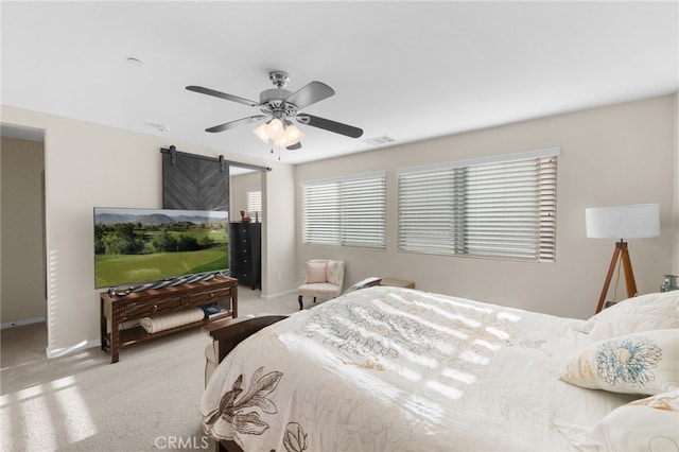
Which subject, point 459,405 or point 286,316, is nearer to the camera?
point 459,405

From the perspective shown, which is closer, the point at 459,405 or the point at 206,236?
the point at 459,405

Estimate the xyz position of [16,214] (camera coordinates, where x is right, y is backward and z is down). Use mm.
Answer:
(-4270, -3787, -147)

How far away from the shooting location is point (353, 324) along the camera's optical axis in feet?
6.18

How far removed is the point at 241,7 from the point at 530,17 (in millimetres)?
1551

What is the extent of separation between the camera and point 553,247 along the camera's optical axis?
310 centimetres

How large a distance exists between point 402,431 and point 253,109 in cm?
279

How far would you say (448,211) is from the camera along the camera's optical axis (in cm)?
383

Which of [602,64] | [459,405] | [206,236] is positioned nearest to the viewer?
[459,405]

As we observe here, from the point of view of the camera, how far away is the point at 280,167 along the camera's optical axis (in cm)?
525

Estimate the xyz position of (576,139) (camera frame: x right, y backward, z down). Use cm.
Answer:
(243, -294, -89)

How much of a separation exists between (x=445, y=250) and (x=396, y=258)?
719 mm

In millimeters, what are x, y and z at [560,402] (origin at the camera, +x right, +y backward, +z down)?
(849, -1100, 678)

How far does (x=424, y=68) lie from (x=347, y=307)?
1.84 metres

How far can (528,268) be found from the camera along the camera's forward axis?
3.23 metres

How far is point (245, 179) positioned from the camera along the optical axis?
6887 millimetres

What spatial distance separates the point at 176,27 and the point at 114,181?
252cm

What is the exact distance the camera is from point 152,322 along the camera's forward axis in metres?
3.12

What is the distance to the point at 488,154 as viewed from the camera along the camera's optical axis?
3.44 meters

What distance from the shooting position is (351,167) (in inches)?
187

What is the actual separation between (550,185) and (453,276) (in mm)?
1498

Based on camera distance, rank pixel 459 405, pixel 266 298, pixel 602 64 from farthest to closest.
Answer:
pixel 266 298 → pixel 602 64 → pixel 459 405

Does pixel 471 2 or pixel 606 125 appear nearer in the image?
pixel 471 2
